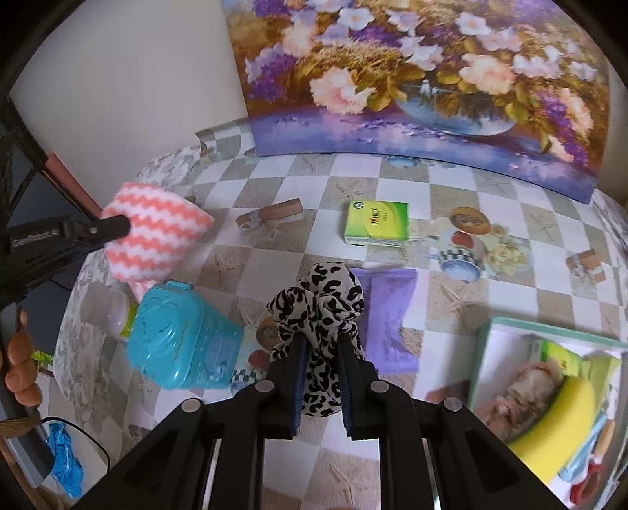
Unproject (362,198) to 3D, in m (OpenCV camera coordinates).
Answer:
(0.054, -0.096, 0.281)

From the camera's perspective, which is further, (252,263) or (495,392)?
(252,263)

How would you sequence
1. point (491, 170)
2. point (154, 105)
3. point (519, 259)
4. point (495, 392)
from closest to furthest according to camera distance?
point (495, 392), point (519, 259), point (491, 170), point (154, 105)

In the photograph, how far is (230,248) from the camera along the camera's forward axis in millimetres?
294

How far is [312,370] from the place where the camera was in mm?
120

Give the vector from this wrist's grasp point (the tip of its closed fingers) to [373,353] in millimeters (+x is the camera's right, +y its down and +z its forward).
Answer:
(41, 22, 46)

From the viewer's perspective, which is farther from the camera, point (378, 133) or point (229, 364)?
point (378, 133)

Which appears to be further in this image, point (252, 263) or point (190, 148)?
point (190, 148)

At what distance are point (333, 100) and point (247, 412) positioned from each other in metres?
0.353

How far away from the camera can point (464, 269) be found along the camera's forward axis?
8.43 inches

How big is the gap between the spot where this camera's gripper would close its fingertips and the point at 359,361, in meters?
0.032

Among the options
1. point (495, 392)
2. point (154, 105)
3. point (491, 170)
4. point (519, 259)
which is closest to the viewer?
point (495, 392)

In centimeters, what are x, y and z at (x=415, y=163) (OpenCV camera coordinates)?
(13.6, -15.8, 29.1)

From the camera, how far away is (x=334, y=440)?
0.175 m

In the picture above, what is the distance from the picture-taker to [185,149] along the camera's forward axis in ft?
1.615

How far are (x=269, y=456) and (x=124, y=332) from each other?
215 mm

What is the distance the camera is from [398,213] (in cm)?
23.2

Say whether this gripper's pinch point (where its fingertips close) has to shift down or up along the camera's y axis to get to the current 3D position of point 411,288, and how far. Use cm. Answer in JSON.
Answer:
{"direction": "up", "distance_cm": 2.6}

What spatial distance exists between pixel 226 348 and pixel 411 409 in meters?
0.181

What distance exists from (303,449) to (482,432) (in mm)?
178

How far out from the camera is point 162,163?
49.9cm

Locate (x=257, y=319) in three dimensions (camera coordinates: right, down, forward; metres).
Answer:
(-0.063, 0.045, 0.243)

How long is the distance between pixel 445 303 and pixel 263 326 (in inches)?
7.13

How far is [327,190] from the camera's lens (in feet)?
0.983

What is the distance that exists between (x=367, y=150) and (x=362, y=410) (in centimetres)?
33.7

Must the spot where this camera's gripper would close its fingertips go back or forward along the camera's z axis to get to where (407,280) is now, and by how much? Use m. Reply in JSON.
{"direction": "forward", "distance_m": 0.065}

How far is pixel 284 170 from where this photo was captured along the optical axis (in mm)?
340
